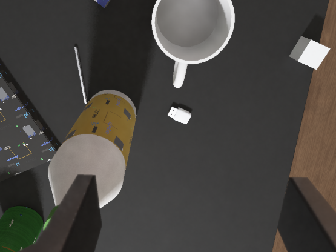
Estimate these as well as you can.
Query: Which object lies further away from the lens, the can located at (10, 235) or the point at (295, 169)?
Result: The point at (295, 169)
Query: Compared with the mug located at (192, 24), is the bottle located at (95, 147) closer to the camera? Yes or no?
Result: Yes
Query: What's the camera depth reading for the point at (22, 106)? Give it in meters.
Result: 0.386m
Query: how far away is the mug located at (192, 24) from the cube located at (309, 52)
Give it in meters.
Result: 0.143m
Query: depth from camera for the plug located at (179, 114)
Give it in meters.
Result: 0.399m
